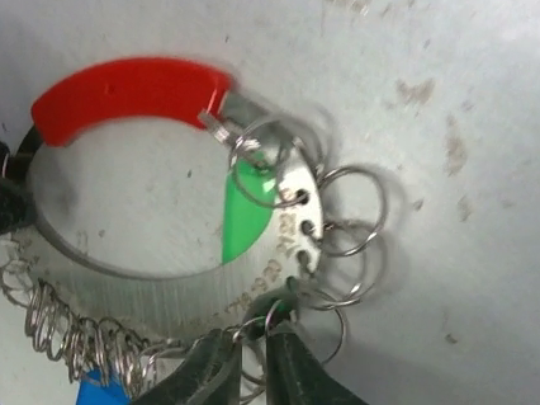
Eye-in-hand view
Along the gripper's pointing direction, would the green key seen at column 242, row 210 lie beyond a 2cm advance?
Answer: Yes.
